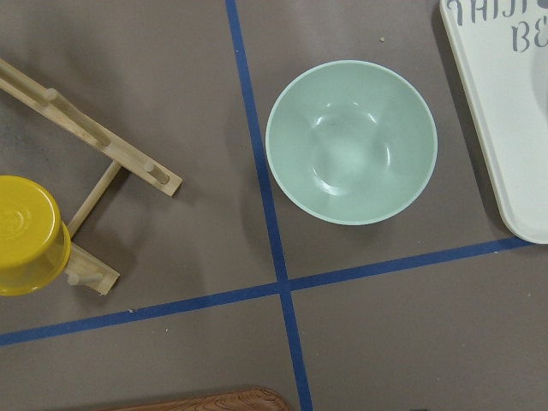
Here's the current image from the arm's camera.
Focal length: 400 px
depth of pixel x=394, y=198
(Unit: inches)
12.5 in
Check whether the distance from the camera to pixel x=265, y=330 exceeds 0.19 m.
Yes
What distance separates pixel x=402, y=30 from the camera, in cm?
38.5 cm
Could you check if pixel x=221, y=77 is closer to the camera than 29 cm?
No
